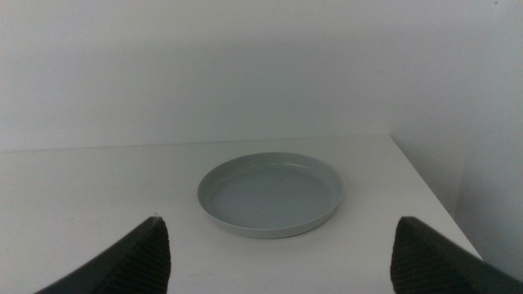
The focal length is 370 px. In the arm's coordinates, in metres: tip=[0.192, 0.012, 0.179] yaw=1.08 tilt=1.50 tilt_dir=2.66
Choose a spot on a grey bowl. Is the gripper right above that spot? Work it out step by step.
Grey bowl: pixel (270, 193)
Going straight down, the gripper lands: below the image
Offset right in the image ~ -0.002 m
Offset up in the image ~ 0.327 m
Image right, in the arm's axes = (cos(yaw), sin(yaw)) = (cos(1.08), sin(1.08)) = (0.471, 0.882)
Image up, in the arm's axes = (-sin(yaw), cos(yaw)) = (-0.882, 0.471)
Move = offset right * image right + offset up * image up = -0.002 * (0.471, 0.882) + 0.327 * (-0.882, 0.471) = (-0.289, 0.152) m
New position = tip + move = (0.192, 0.012) + (-0.289, 0.152) = (-0.097, 0.164) m
Length of the move = sqrt((-0.289)**2 + 0.152**2) = 0.327 m
Lined up (within 0.02 m)? 0.327 >= 0.02, so no
